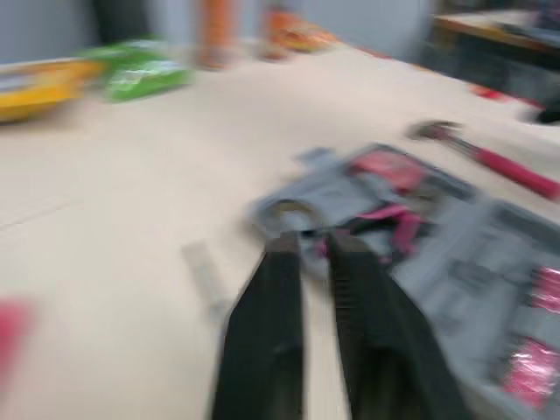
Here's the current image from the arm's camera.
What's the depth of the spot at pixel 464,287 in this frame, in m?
About 0.236 m from the camera.
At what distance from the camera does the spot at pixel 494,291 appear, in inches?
Roughly 9.3 in.
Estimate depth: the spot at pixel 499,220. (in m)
0.300 m or so.
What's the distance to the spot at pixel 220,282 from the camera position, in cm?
22.9 cm or so.
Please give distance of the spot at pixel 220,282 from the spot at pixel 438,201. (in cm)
It comes to 20.8 cm.
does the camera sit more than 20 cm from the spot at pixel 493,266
Yep
